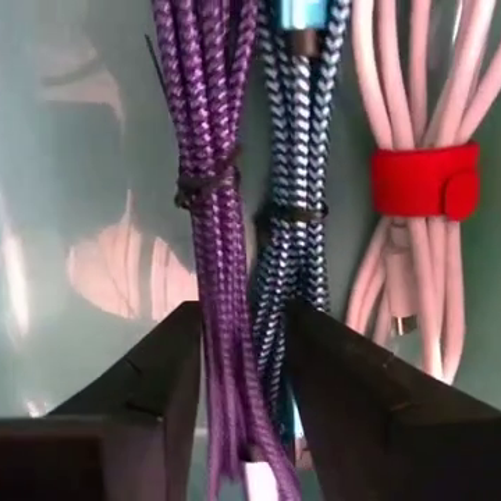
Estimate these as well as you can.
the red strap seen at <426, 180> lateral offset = Right: 3.1 cm.
